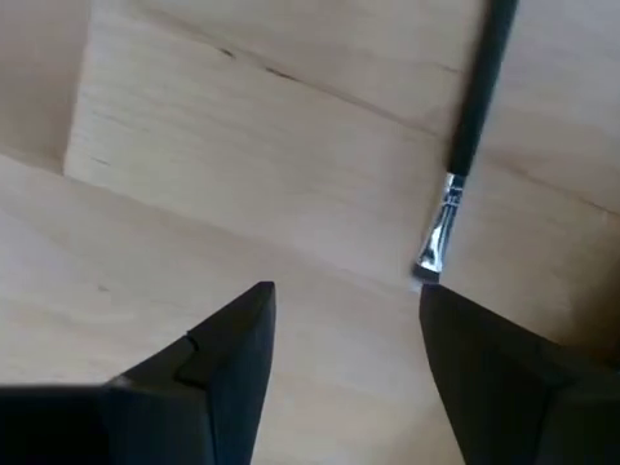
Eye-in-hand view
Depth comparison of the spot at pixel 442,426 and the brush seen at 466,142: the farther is the spot at pixel 442,426.
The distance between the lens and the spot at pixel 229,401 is 67 millimeters.
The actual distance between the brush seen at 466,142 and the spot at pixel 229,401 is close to 88 millimeters.
